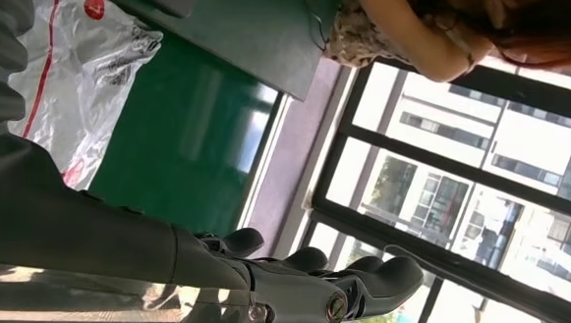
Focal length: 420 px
How far does the package seen at x=85, y=55 sit from the point at x=511, y=141 (cm)? Just the number. Answer: 202
I want to know how far the point at x=473, y=7 is from the camera. Use cm. Just the number. Answer: 57
Is the package seen at x=85, y=55 or the point at x=511, y=141 the nearer one? Answer: package seen at x=85, y=55
